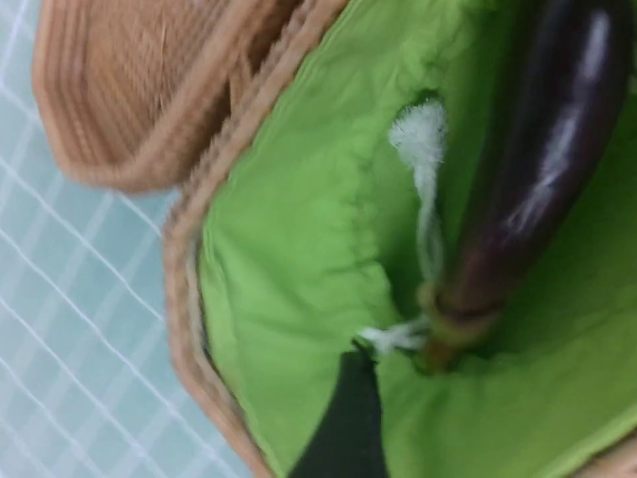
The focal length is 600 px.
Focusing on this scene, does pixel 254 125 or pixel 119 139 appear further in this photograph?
pixel 119 139

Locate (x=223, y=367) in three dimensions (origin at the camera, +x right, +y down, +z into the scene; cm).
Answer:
(-3.3, 4.5, 20.8)

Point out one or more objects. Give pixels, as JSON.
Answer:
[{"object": "white drawstring", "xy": [423, 139]}]

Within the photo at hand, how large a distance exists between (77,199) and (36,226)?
0.041m

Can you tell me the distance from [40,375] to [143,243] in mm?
138

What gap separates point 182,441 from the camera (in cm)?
37.3

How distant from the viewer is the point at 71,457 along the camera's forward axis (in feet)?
1.370

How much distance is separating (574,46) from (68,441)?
0.399 metres

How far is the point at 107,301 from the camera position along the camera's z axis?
388mm

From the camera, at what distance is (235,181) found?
0.668 ft

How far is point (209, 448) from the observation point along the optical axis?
0.365 metres

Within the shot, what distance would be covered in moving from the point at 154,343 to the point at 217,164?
208 millimetres

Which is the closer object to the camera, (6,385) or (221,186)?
(221,186)

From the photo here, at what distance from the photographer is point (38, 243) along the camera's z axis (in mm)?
405

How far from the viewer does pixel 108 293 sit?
387 mm

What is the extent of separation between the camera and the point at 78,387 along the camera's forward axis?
1.336ft

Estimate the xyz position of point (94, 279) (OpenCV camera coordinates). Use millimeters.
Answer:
(-146, 27, 390)

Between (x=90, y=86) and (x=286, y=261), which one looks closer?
(x=286, y=261)
